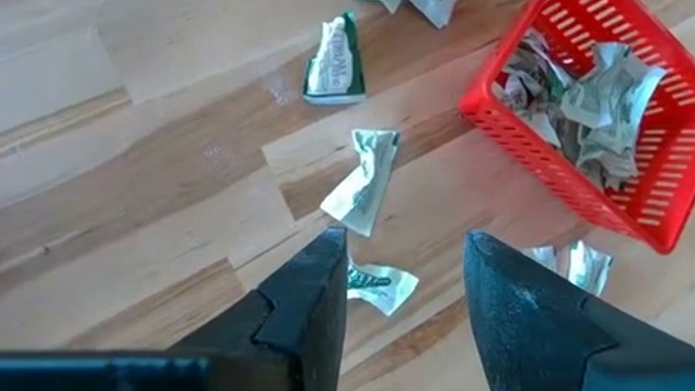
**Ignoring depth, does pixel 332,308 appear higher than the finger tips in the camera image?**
No.

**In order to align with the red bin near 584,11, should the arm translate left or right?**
Relative to my fingers, the red bin near 584,11 is on my right.

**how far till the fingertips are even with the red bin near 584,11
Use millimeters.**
The fingertips would draw even with the red bin near 584,11 after a forward move of 213 mm.

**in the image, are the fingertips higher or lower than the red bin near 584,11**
In the image, the fingertips appear lower than the red bin near 584,11.

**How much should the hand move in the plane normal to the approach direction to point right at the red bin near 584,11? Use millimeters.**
In the tool frame, pointing the fingers straight at the red bin near 584,11 calls for a shift of 119 mm right and 45 mm up.

